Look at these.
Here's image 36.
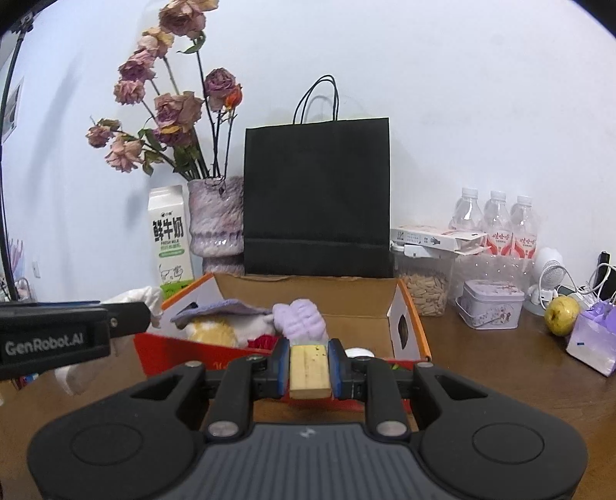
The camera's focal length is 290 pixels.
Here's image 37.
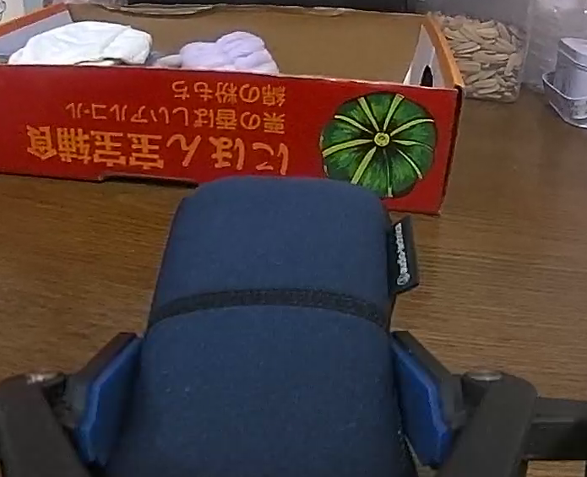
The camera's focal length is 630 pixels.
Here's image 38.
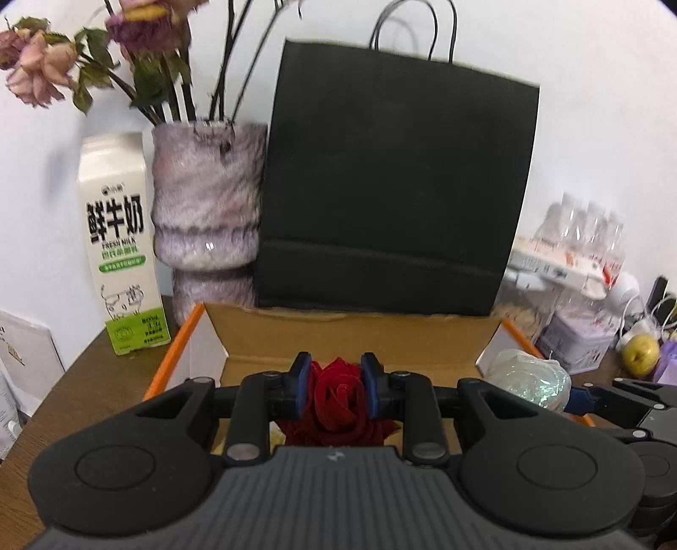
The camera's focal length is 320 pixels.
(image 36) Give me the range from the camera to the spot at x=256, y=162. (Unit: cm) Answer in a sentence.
The depth at the spot at x=256, y=162 is 46.0 centimeters.
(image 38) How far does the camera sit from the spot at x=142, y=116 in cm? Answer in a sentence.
Seen from the camera, the spot at x=142, y=116 lies at a depth of 33.4 centimeters.
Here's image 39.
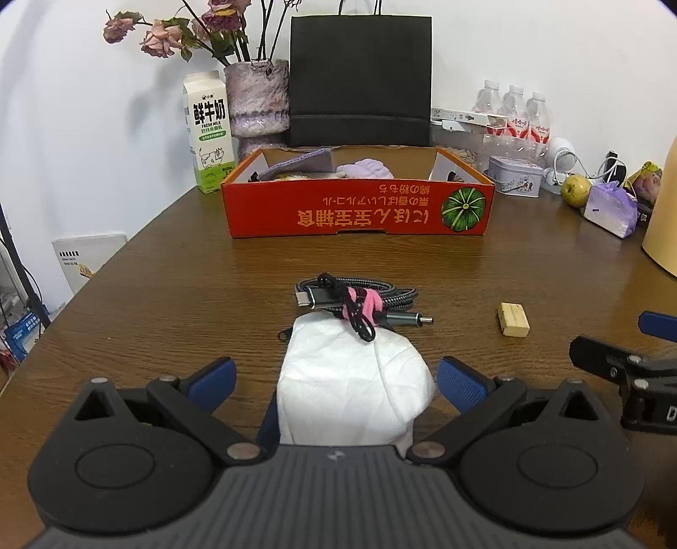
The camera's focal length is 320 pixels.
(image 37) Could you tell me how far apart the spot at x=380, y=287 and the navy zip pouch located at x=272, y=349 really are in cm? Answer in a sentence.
The segment joining the spot at x=380, y=287 and the navy zip pouch located at x=272, y=349 has a length of 3.3 centimeters.
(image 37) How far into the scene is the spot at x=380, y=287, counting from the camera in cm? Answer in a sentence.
The spot at x=380, y=287 has a depth from the camera of 13.9 centimeters.
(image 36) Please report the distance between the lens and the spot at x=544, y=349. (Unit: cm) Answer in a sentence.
The spot at x=544, y=349 has a depth from the camera of 32.3 centimeters.
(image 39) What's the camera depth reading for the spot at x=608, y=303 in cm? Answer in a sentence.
Measured from the camera, the spot at x=608, y=303 is 25.6 centimeters away.
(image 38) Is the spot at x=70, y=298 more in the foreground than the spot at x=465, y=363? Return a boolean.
False
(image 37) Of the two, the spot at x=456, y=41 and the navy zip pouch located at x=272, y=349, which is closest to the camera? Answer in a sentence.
Between the spot at x=456, y=41 and the navy zip pouch located at x=272, y=349, the one more in the foreground is the navy zip pouch located at x=272, y=349.
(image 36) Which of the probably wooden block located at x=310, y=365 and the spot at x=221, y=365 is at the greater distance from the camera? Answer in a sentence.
Between the spot at x=221, y=365 and the probably wooden block located at x=310, y=365, the one that lies farther from the camera is the spot at x=221, y=365.
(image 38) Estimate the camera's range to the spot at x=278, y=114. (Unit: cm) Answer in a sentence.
The estimated depth of the spot at x=278, y=114 from the camera is 25.3 centimeters.
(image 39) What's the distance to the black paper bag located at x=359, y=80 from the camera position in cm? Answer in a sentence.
The distance between the lens and the black paper bag located at x=359, y=80 is 47.2 centimeters.
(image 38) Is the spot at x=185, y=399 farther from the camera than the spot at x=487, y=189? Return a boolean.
False
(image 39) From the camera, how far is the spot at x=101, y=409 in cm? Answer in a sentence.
The estimated depth of the spot at x=101, y=409 from the camera is 7.1 centimeters.
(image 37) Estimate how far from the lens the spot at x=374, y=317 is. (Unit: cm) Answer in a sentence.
The camera sees the spot at x=374, y=317 at a depth of 12.9 centimeters.
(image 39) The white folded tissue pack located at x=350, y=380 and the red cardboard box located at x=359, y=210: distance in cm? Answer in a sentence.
The segment joining the white folded tissue pack located at x=350, y=380 and the red cardboard box located at x=359, y=210 has a length of 25.3 centimeters.
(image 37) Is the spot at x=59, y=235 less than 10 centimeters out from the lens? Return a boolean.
False
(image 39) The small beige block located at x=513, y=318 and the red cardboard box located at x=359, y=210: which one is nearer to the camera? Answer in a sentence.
Of the two, the small beige block located at x=513, y=318 and the red cardboard box located at x=359, y=210, the one nearest the camera is the small beige block.
